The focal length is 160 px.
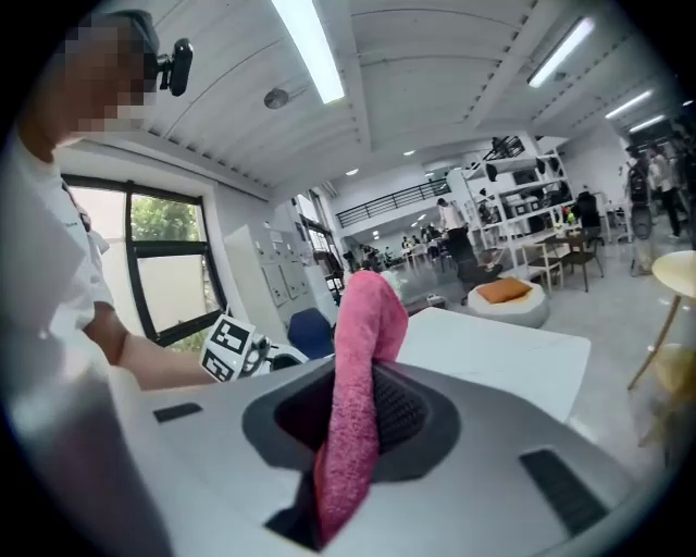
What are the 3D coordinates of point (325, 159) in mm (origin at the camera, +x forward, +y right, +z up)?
(2371, -480, 1943)

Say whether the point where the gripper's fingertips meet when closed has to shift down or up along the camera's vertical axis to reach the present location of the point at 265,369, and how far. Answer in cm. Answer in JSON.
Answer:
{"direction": "down", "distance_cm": 10.3}

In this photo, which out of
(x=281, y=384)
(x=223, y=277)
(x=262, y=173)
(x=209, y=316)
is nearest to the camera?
(x=281, y=384)

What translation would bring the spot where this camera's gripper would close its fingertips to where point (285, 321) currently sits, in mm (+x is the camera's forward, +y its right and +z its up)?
(1511, -721, -427)

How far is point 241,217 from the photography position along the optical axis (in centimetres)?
193.6

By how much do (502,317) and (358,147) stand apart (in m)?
3.019

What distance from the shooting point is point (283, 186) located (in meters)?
2.616

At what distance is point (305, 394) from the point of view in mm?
69

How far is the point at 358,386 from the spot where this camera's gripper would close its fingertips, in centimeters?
3.0

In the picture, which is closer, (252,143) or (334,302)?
(252,143)

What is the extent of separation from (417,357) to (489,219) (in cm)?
265.0

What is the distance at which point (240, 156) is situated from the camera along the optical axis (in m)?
1.592

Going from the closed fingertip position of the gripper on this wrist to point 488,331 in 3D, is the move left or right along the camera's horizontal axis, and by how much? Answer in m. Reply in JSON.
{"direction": "right", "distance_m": 0.462}

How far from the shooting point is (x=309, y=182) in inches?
99.71

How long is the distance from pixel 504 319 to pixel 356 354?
1.840m

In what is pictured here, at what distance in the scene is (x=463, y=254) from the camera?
2093 millimetres

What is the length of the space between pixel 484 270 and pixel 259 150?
3.454 m

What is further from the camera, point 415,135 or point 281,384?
point 415,135

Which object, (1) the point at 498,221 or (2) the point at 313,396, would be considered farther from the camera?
(1) the point at 498,221

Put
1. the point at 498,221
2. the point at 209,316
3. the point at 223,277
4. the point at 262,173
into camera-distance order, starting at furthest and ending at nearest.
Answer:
1. the point at 262,173
2. the point at 498,221
3. the point at 223,277
4. the point at 209,316

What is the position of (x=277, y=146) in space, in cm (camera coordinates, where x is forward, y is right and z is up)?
(172.8, -102.1, 172.9)

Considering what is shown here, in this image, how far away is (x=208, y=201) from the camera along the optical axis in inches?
60.43

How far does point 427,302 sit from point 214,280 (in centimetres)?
283.5

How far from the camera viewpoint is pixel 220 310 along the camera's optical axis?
157.9cm

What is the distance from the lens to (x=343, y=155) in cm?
232.5

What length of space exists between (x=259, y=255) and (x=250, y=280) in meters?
0.281

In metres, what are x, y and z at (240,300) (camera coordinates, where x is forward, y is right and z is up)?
(1.607, -1.270, -0.278)
